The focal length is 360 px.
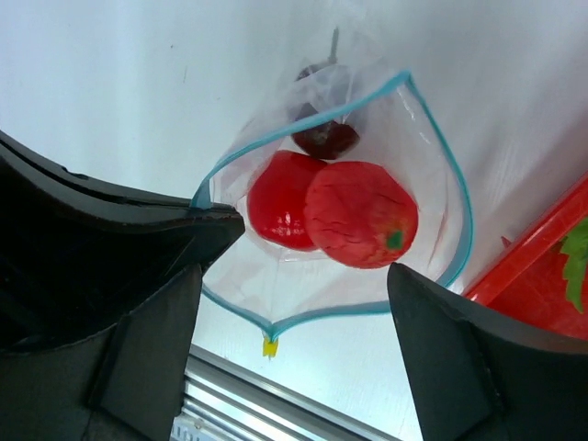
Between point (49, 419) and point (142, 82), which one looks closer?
point (49, 419)

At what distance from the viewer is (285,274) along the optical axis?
37.1cm

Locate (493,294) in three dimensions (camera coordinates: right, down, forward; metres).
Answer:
(0.122, 0.043, 0.221)

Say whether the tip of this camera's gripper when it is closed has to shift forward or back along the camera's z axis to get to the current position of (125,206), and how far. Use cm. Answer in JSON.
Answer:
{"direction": "back", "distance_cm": 2.4}

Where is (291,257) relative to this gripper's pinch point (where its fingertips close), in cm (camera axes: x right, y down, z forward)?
(-0.4, 1.4, 21.4)

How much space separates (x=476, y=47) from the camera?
0.852 ft

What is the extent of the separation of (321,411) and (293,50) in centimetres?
37.0

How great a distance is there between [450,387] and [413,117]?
0.24 metres

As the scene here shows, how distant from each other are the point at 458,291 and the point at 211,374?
12.43 inches

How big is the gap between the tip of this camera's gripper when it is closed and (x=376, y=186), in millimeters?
82

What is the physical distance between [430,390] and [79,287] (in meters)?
0.11

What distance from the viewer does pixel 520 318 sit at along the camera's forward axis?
288 millimetres

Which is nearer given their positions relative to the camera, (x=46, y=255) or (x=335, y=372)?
(x=46, y=255)

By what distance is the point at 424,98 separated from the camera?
281 mm

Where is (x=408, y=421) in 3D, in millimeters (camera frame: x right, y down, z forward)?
(110, 196, 355)

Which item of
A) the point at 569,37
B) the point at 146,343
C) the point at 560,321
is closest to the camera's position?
the point at 146,343

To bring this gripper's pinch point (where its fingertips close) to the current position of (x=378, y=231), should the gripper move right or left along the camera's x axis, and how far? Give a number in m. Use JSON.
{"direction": "right", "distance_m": 0.046}

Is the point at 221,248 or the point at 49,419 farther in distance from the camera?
the point at 221,248

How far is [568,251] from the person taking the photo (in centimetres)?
23.3

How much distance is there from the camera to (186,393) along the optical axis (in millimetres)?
478

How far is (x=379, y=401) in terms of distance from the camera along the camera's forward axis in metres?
0.36

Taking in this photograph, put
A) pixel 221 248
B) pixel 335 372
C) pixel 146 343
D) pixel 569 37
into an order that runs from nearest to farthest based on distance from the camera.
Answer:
1. pixel 146 343
2. pixel 221 248
3. pixel 569 37
4. pixel 335 372

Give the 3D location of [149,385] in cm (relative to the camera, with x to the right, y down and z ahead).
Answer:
(-4.0, 4.4, 9.6)

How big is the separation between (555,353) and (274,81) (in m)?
0.32

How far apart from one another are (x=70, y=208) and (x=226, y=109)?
0.28 m

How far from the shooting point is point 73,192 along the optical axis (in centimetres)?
10.6

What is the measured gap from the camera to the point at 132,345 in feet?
0.29
